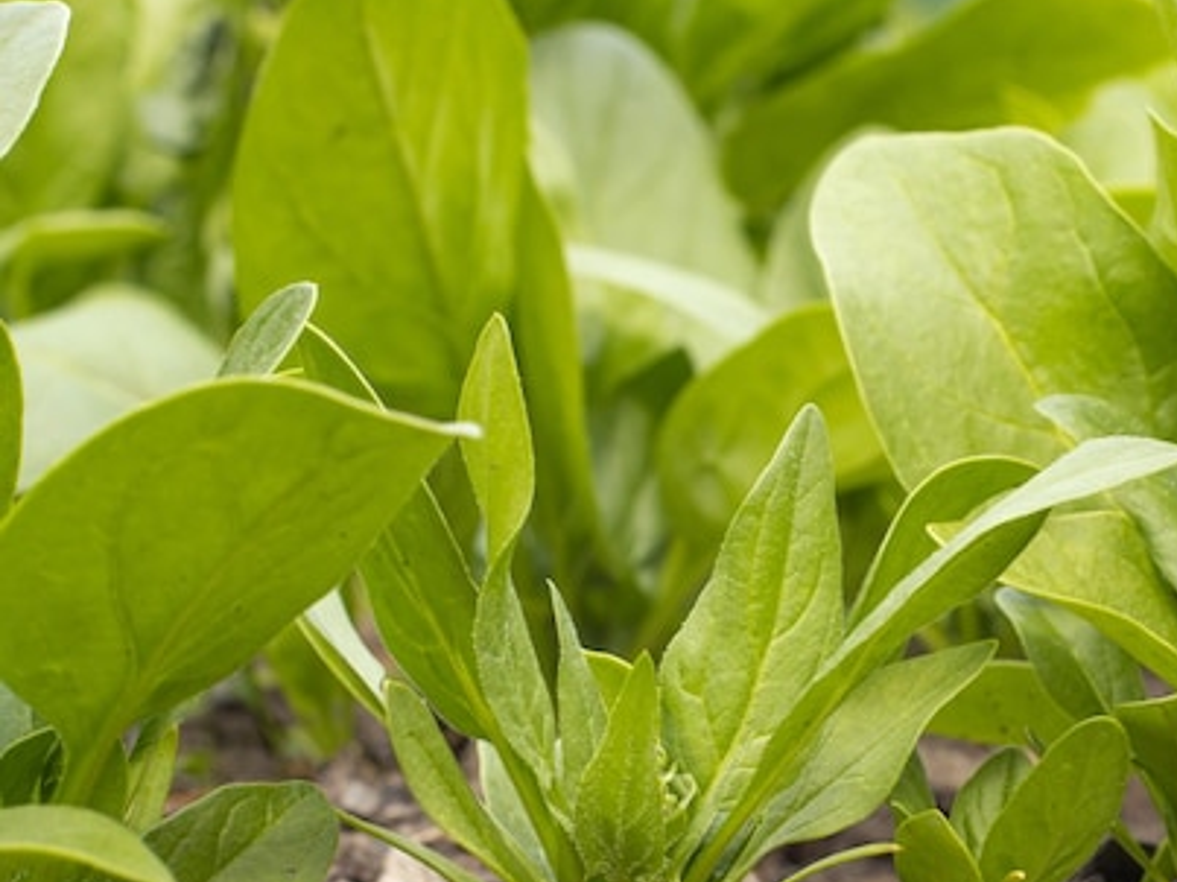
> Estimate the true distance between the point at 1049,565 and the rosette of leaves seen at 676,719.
My estimate is 2.8 inches.
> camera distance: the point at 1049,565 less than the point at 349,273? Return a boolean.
true
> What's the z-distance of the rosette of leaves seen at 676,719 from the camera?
Around 23.2 inches.
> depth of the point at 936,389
About 25.1 inches.
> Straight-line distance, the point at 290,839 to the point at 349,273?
Approximately 7.7 inches.
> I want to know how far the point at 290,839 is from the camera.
Depth: 23.2 inches.
